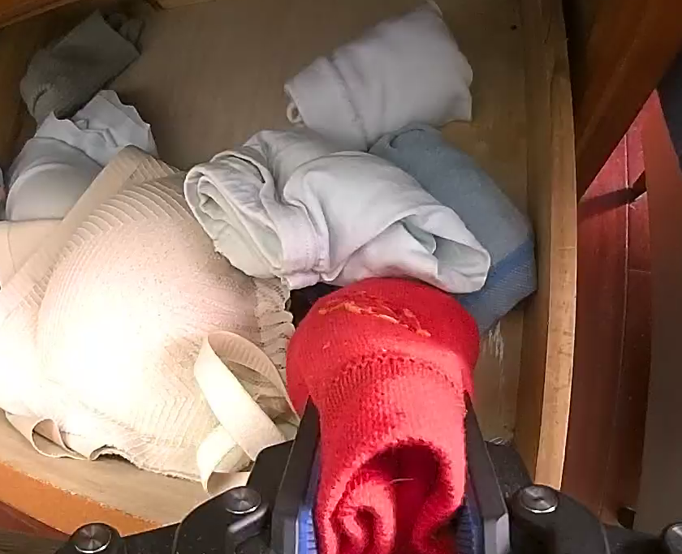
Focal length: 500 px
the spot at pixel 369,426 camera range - 9.0 centimeters
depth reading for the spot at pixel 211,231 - 19.0 centimeters
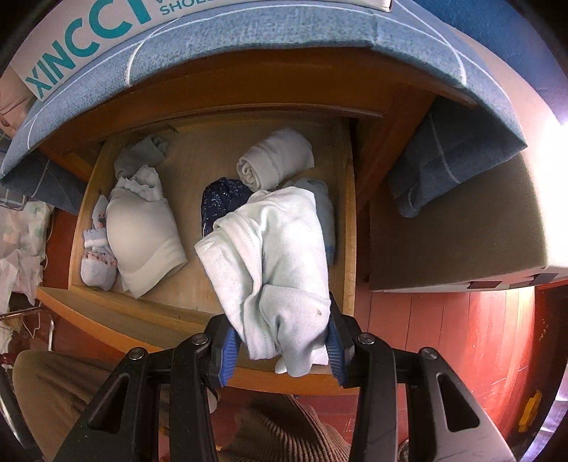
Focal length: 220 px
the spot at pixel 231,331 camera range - 9.4 centimeters
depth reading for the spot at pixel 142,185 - 23.2 centimeters
